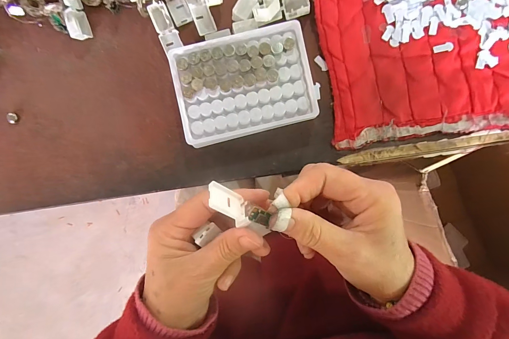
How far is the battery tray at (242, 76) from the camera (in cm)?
27.6
